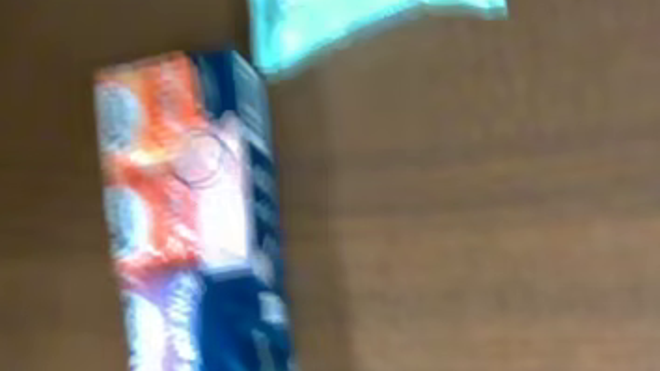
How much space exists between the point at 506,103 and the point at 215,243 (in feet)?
0.511

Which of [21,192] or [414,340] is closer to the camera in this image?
[414,340]

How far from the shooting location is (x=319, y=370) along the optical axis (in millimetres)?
306

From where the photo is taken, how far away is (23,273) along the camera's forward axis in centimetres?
36.8

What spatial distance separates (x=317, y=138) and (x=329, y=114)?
1.4 centimetres

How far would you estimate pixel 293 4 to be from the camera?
331 millimetres

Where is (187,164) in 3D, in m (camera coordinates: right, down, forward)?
(-0.067, -0.009, 0.285)

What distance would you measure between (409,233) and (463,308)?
1.78 inches

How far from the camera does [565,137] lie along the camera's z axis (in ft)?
0.959

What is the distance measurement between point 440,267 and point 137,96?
0.172 meters

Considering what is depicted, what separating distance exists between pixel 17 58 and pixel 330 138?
22.4 cm

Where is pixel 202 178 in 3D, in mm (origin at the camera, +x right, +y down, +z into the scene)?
(-60, -3, 282)

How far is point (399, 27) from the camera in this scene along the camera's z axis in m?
0.325

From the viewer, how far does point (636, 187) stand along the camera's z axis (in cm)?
28.0

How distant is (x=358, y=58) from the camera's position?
0.328 meters

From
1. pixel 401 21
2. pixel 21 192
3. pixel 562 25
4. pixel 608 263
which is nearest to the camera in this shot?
pixel 608 263

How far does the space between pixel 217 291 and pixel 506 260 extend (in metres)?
0.137

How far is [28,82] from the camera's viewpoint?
389mm

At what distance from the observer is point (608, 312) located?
27.4 centimetres

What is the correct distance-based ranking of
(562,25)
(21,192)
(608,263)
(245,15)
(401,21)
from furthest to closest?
(21,192), (245,15), (401,21), (562,25), (608,263)

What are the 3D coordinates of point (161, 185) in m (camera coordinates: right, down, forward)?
(-0.080, 0.000, 0.286)

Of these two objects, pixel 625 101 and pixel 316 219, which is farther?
pixel 316 219
